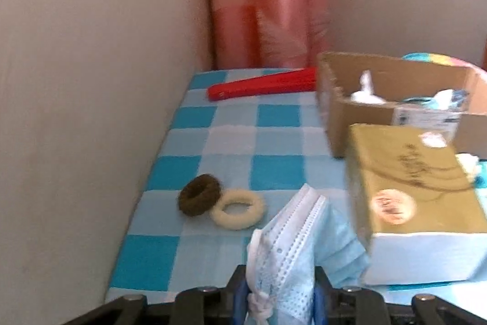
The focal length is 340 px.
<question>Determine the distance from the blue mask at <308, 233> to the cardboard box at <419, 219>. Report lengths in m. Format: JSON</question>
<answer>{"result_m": 0.109}</answer>
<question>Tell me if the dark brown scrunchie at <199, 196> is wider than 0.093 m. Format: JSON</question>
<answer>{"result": false}</answer>
